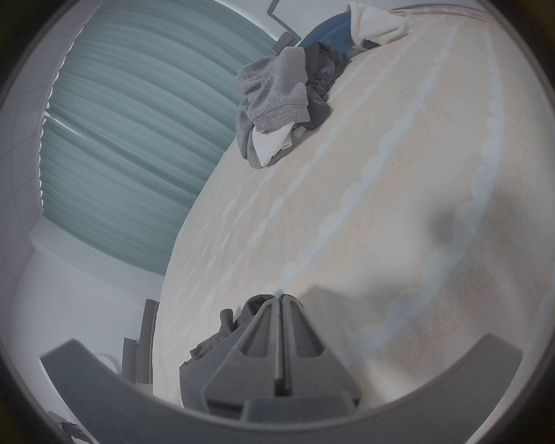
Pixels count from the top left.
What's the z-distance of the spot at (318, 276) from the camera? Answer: Approximately 4.2in
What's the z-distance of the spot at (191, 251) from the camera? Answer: Approximately 18.4in
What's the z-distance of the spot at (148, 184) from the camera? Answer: Approximately 49.5in
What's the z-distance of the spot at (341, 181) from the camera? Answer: Approximately 4.9in
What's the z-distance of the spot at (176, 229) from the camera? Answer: Approximately 66.2in
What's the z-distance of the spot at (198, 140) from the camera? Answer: Approximately 46.8in
